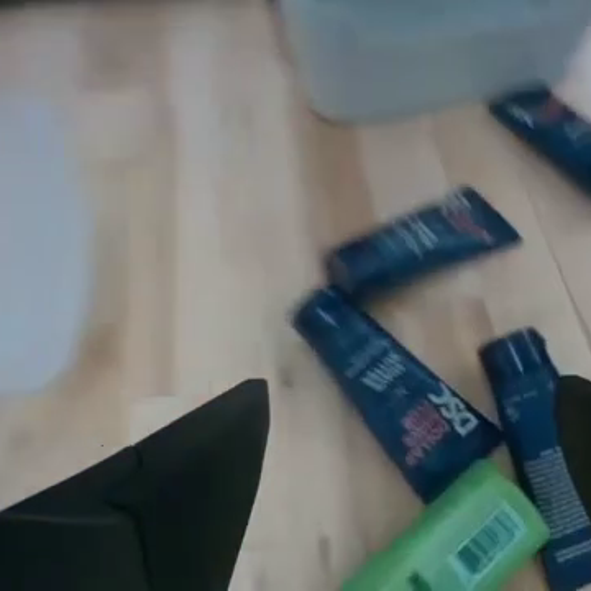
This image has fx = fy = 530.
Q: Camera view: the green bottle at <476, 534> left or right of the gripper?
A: Right
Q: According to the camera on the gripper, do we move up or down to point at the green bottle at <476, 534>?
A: Down
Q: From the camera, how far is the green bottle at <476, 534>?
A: About 192 millimetres
